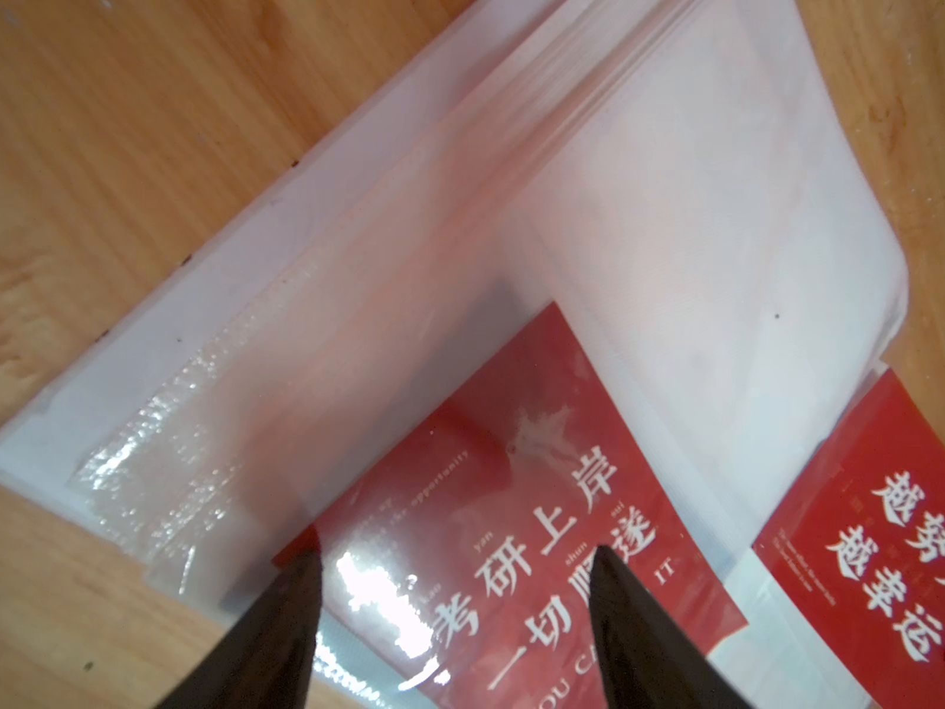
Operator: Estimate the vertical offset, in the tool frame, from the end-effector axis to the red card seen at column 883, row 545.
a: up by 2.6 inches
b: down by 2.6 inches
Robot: b
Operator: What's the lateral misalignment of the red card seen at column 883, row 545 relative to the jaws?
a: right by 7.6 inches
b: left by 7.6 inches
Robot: a
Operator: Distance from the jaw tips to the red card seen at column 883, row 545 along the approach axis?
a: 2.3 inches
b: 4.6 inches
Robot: a
